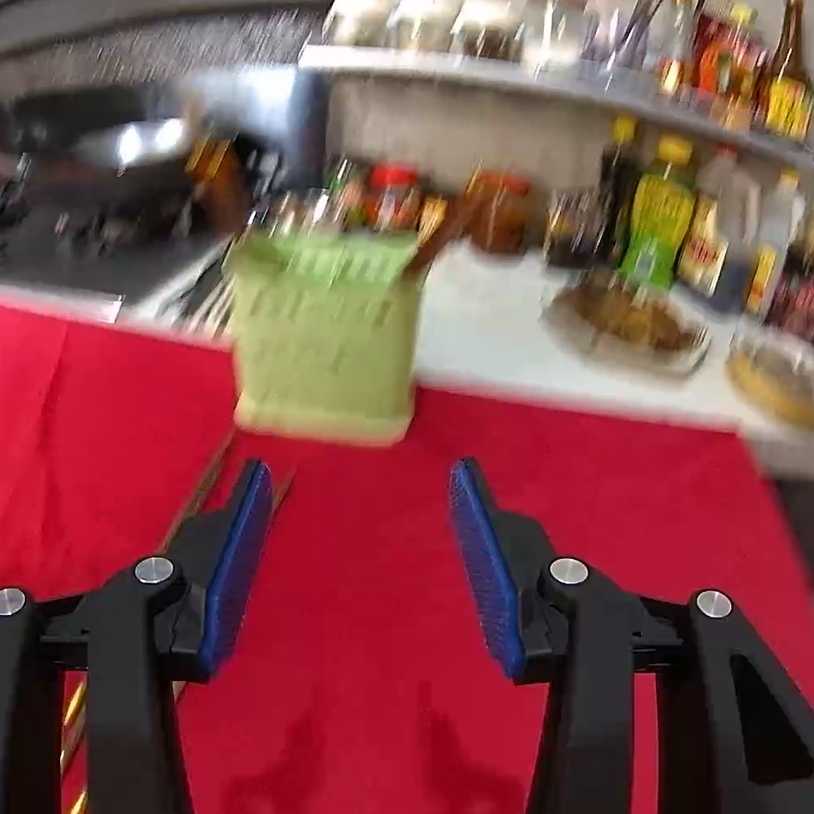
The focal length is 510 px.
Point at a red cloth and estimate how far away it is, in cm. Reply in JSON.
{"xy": [32, 451], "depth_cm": 34.5}
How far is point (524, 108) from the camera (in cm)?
70.4
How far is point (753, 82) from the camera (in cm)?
49.2
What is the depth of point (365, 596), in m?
0.275
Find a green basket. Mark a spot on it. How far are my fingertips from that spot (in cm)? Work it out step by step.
Where the fingertips would meet: at (362, 486), depth ~ 12.9 cm
Green basket: at (326, 314), depth ~ 34.7 cm
Forward = object depth - fingertip depth = 34.7 - 12.9 = 21.8 cm
Right of the fingertips ~ -2.3 cm
Down from the fingertips ~ -5.9 cm
Distance = sqrt(forward**2 + right**2 + down**2) = sqrt(21.8**2 + (-2.3)**2 + (-5.9)**2) = 22.7 cm
